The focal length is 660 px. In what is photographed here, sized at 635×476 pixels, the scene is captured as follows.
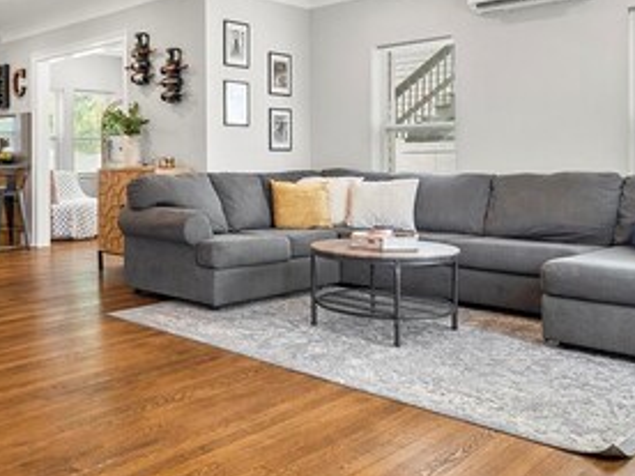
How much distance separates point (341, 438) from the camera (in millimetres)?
2552

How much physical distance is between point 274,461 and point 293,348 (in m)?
1.28

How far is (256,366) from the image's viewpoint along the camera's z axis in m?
3.29

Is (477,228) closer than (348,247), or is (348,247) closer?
(348,247)

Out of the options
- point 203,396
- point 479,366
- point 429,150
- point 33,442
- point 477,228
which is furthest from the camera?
point 429,150

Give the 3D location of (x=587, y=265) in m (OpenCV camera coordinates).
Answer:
(1.32, 0.11, 3.78)

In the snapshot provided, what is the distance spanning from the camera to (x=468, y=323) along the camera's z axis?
14.3 feet

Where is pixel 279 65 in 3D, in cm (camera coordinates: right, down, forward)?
(-38, -167, 635)

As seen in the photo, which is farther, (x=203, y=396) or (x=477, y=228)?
(x=477, y=228)

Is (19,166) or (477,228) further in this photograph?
(19,166)

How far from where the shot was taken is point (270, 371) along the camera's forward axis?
10.6 feet

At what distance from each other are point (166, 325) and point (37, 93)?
14.9ft

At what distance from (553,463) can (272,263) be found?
2.49 m

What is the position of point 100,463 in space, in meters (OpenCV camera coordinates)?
(-0.73, 0.75, 2.20)

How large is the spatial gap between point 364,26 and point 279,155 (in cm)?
145

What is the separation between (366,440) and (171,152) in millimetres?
4011

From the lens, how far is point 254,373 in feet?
10.5

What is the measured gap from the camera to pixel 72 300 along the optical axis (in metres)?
4.59

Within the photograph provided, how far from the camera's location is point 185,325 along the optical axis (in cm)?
398

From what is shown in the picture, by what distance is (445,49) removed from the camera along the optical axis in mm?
6019

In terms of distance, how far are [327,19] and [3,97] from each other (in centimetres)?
416

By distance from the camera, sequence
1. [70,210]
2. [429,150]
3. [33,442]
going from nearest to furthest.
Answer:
1. [33,442]
2. [429,150]
3. [70,210]

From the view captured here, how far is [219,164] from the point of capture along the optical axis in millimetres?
5794
